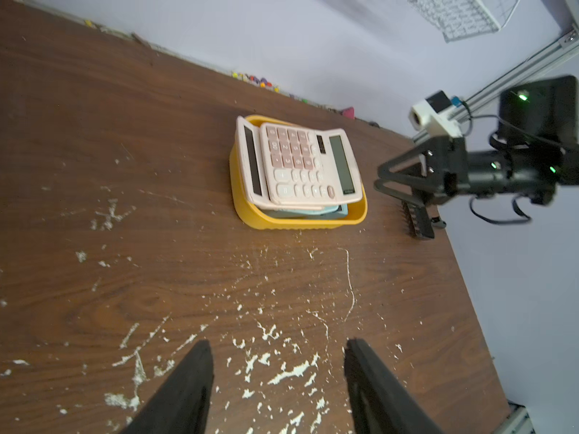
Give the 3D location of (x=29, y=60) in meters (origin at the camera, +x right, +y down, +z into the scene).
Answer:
(-0.318, -0.179, 0.277)

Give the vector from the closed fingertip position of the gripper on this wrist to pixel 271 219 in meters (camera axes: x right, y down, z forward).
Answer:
(-0.019, -0.046, 0.231)

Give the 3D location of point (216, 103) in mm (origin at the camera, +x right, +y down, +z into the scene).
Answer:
(-129, -185, 417)

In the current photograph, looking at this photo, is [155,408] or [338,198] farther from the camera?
[338,198]

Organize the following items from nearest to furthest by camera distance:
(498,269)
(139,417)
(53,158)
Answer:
(139,417)
(53,158)
(498,269)

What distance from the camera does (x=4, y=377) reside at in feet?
0.65

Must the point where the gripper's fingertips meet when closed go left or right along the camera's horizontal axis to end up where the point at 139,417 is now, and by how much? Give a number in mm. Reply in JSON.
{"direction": "left", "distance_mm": 33}

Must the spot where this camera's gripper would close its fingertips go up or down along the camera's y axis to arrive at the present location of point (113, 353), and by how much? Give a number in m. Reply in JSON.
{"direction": "down", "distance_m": 0.083}

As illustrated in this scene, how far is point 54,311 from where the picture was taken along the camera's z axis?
0.23 meters

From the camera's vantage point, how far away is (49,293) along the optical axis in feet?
0.75

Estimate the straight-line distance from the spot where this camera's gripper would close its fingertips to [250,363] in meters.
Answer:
0.26

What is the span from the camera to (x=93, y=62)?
0.32 m

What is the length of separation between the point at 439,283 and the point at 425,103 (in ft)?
1.47

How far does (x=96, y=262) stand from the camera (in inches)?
10.08

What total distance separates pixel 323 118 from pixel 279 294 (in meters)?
0.40

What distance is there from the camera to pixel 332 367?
380 millimetres

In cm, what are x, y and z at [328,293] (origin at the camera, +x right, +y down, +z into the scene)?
(6.4, 12.0, 41.8)

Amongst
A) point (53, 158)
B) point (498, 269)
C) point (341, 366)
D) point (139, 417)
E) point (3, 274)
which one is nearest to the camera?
point (139, 417)

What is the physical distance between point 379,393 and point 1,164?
37.6cm

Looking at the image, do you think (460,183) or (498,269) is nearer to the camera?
(460,183)

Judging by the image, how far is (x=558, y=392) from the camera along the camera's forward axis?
1.896ft

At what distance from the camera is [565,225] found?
57.9cm

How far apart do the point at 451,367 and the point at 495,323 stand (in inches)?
9.37

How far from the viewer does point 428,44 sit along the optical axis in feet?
1.76

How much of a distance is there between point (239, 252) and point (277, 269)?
67 millimetres

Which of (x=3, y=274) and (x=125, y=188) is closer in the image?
(x=3, y=274)

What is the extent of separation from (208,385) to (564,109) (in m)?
0.41
